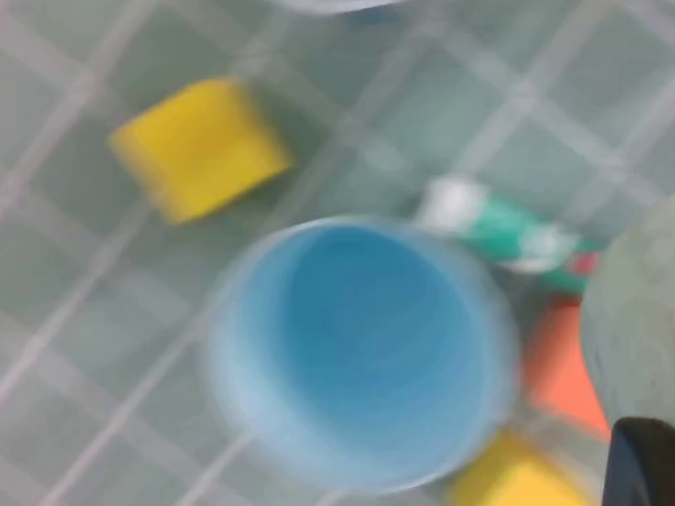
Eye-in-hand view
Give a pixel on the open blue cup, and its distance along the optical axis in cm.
<365, 346>, 30 cm

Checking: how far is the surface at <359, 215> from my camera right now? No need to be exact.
30 cm

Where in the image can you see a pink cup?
There isn't a pink cup in this view.

